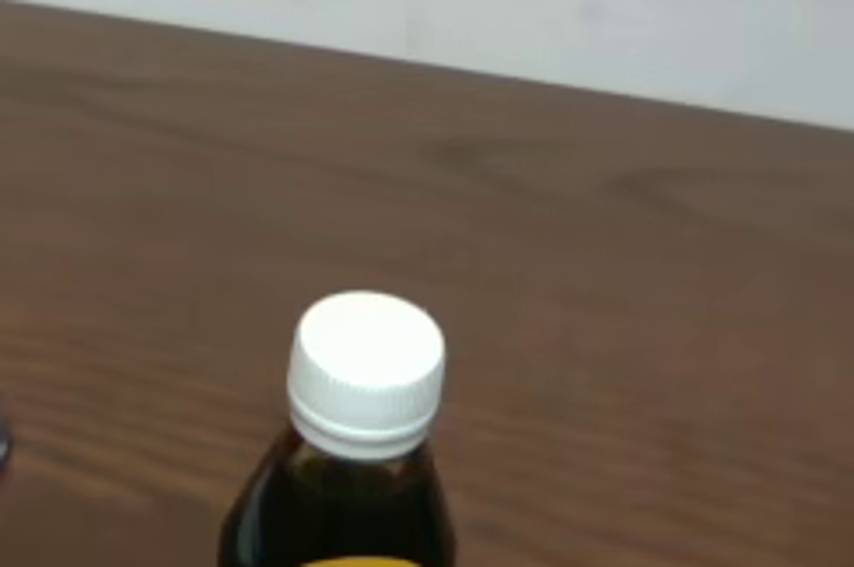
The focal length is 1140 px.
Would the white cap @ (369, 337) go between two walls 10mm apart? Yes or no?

no

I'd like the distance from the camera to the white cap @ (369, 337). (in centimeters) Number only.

22.1

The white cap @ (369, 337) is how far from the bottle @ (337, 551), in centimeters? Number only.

4.6

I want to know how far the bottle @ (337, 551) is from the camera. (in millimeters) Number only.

232

